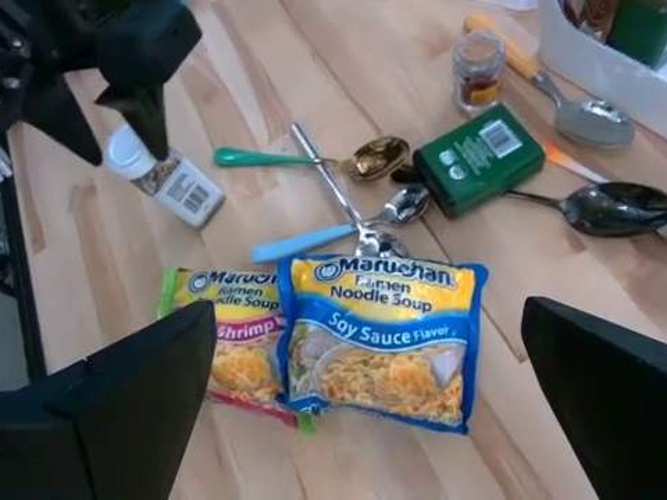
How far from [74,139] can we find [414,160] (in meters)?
0.260

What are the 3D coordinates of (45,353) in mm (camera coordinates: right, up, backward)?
(-272, -98, -426)

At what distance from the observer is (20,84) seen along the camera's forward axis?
0.238 m

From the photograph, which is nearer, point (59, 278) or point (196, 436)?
point (196, 436)

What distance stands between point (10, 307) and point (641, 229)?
1.853 meters

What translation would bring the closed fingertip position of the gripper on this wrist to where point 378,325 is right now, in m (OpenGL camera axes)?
(0.018, -0.031, -0.186)

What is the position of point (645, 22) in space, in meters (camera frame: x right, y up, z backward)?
(0.216, 0.157, -0.306)

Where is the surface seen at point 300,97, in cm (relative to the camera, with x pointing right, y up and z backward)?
(-3.2, 15.1, -45.0)

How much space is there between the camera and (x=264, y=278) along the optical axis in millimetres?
352

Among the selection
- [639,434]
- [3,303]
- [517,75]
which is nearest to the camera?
[639,434]

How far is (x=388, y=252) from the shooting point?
34.4 cm

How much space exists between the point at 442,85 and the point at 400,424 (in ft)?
0.955

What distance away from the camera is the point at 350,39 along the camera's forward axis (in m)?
0.459

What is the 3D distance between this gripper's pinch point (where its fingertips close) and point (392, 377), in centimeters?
19.2

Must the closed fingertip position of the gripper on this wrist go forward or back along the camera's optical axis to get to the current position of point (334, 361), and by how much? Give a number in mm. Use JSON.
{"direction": "forward", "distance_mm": 189}

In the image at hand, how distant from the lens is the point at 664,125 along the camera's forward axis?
1.069 ft

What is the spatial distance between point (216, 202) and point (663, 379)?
0.387 meters

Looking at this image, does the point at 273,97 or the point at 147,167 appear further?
the point at 273,97

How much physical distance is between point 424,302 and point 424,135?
0.539 feet

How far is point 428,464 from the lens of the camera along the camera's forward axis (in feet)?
0.997

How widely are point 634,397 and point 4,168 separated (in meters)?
0.646

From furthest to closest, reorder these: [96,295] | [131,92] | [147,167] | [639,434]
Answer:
[96,295], [147,167], [131,92], [639,434]

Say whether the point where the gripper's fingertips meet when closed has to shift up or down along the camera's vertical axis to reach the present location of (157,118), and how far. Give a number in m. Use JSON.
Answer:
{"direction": "up", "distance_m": 0.109}

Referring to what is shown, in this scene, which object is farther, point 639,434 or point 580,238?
point 580,238

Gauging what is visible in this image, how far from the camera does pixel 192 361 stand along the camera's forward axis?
3.66 inches

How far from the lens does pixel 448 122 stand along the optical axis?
0.393 m

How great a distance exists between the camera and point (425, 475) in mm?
302
